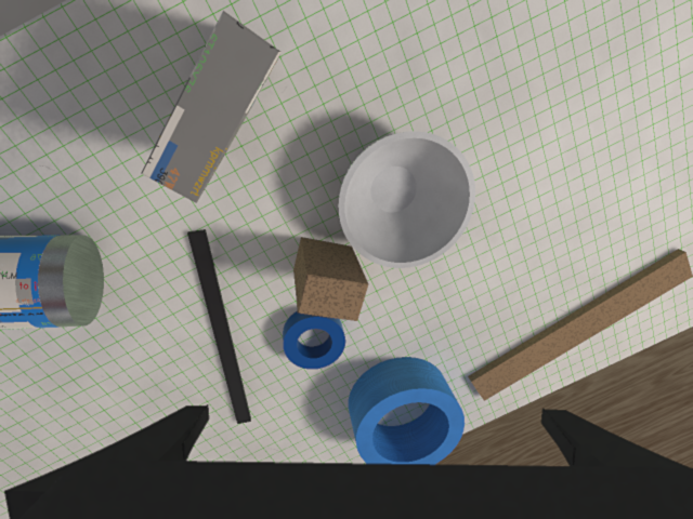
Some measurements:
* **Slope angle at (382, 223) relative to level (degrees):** 45
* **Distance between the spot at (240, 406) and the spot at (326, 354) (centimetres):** 10.6
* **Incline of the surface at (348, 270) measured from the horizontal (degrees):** 90
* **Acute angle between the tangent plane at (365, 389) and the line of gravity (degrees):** 0
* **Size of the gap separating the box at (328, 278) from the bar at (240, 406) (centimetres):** 6.5
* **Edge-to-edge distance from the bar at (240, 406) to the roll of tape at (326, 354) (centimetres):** 4.6
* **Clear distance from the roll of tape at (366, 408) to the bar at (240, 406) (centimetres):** 9.9
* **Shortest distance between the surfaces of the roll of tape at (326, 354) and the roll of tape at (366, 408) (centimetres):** 4.5
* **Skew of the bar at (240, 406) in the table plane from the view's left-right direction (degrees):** 85
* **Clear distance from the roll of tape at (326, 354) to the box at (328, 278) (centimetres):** 3.2
